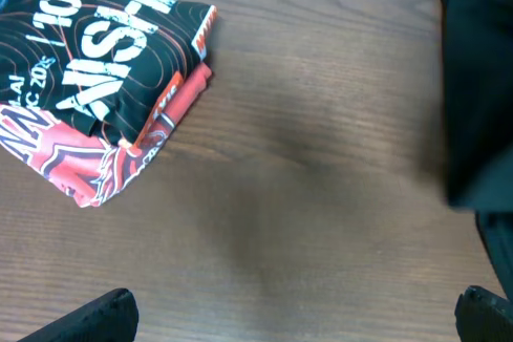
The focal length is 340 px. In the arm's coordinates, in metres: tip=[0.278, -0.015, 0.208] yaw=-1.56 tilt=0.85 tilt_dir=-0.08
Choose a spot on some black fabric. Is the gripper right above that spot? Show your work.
Black fabric: at (114, 39)
Where the gripper would land: (268, 318)
Error right in the picture ~ -0.143 m
Error up in the picture ~ 0.217 m
Picture right, in the arm's axes = (cos(yaw), sin(yaw)) = (cos(-1.56), sin(-1.56)) = (0.011, -1.000)
Picture up, in the arm's axes = (-sin(yaw), cos(yaw)) = (1.000, 0.011)
Move = error right * picture right + error up * picture up = -0.143 * (0.011, -1.000) + 0.217 * (1.000, 0.011) = (0.215, 0.145) m
Goal = tip + move = (0.278, -0.015) + (0.215, 0.145) = (0.493, 0.130) m
Length of the move = sqrt(0.215**2 + 0.145**2) = 0.259 m
Lined up (within 0.02 m)? 0.259 >= 0.02, so no
